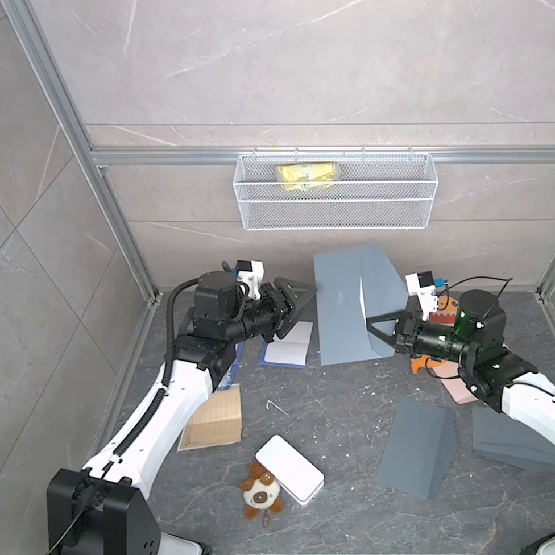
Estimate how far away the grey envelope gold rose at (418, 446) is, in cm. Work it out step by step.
Endpoints: (406, 489), (431, 404)
Real size: about 20.8 cm
Apparent size = sqrt((431 - 406)^2 + (489 - 404)^2) = 89 px
Focal length: about 410 px
Distance from the camera = focal length * real size / apparent size = 410 * 20.8 / 89 = 95.8 cm
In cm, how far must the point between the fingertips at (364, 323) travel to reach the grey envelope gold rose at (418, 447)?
35.5
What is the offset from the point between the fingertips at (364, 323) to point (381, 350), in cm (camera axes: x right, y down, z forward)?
2.7, 4.6, -2.6
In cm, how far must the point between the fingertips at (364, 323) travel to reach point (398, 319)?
6.7
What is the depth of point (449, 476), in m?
0.878
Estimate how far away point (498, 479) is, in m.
0.885
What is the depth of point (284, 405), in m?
0.996
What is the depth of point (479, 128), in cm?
90.1
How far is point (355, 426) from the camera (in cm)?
95.8
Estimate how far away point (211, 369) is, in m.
0.571
